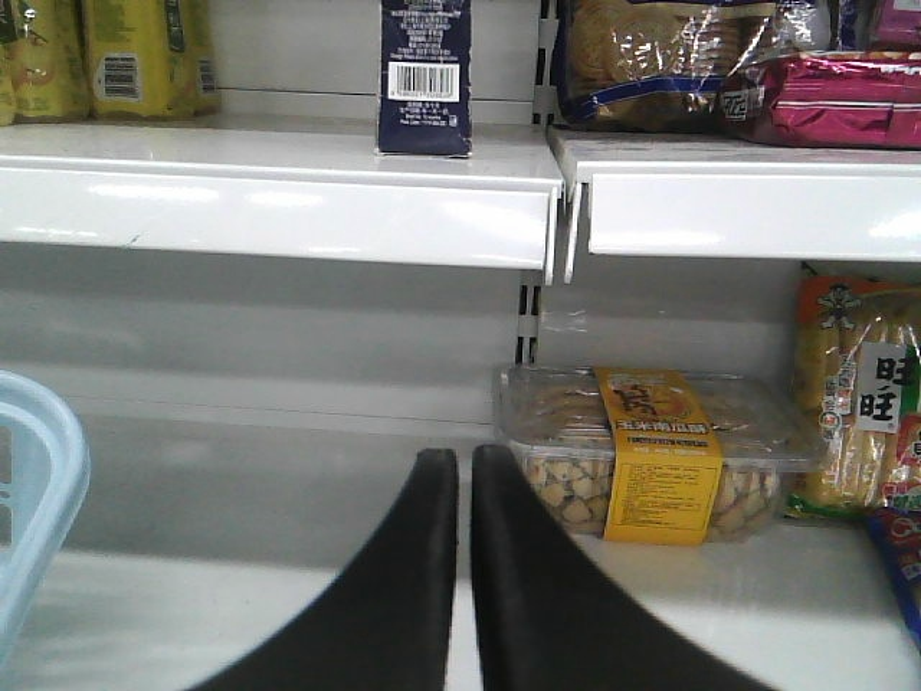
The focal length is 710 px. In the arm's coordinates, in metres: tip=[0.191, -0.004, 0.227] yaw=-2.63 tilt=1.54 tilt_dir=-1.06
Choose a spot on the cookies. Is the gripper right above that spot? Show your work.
Cookies: at (648, 61)
Where the gripper would land: below the picture
Offset right in the picture ≈ 0.126 m
Offset up in the picture ≈ 0.392 m
Picture right, in the arm's axes = (cos(yaw), sin(yaw)) = (cos(-2.63), sin(-2.63)) = (-0.872, -0.490)
Picture up, in the arm's axes = (-sin(yaw), cos(yaw)) = (0.490, -0.872)
Move = offset right * picture right + offset up * picture up = 0.126 * (-0.872, -0.490) + 0.392 * (0.490, -0.872) = (0.082, -0.404) m
Target = tip + move = (0.191, -0.004) + (0.082, -0.404) = (0.273, -0.408) m
Distance to move = sqrt(0.082^2 + (-0.404)^2) = 0.412 m
Lined up (within 0.02 m)? 0.412 >= 0.02, so no
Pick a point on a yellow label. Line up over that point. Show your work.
Yellow label: at (648, 452)
Where the gripper would land: below the picture
Offset right in the picture ≈ 0.141 m
Offset up in the picture ≈ 0.317 m
Picture right, in the arm's axes = (cos(yaw), sin(yaw)) = (cos(-2.63), sin(-2.63)) = (-0.872, -0.490)
Picture up, in the arm's axes = (-sin(yaw), cos(yaw)) = (0.490, -0.872)
Move = offset right * picture right + offset up * picture up = 0.141 * (-0.872, -0.490) + 0.317 * (0.490, -0.872) = (0.032, -0.346) m
Target = tip + move = (0.191, -0.004) + (0.032, -0.346) = (0.223, -0.350) m
Distance to move = sqrt(0.032^2 + (-0.346)^2) = 0.347 m
Lined up before the move (within 0.02 m)? 0.347 >= 0.02, so no
